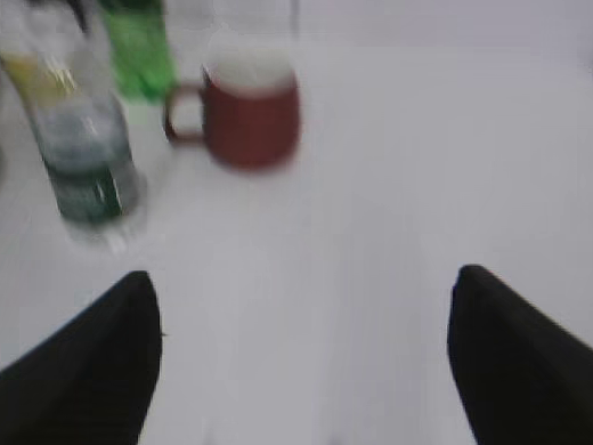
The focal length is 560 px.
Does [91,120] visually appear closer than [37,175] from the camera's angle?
Yes

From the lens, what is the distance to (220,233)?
1.441 feet

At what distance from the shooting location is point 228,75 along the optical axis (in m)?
0.442

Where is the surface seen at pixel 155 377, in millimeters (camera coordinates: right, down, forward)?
(-29, 32, 119)

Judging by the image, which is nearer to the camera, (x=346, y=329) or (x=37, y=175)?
(x=346, y=329)

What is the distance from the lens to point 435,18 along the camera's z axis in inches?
25.16

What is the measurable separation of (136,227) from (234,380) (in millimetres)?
145

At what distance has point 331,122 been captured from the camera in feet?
1.781

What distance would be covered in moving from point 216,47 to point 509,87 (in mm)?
332

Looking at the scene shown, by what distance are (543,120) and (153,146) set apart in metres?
0.384

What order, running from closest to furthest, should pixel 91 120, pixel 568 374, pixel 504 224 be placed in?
pixel 568 374 < pixel 91 120 < pixel 504 224

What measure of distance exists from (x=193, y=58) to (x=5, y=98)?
0.192 m

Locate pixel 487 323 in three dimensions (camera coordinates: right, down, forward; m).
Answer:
(0.033, 0.018, 0.098)

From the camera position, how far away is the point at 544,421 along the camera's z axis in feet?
0.256

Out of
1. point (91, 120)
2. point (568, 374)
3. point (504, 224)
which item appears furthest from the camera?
point (504, 224)

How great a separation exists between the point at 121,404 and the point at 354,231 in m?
0.353

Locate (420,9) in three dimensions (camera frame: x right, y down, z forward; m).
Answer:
(0.143, -0.246, 0.634)

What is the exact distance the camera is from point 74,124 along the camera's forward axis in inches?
13.76

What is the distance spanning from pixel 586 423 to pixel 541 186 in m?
0.462

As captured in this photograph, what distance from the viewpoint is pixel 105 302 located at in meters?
0.105

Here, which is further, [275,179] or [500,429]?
[275,179]

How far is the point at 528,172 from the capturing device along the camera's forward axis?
19.67 inches

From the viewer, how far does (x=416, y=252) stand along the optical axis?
0.432m
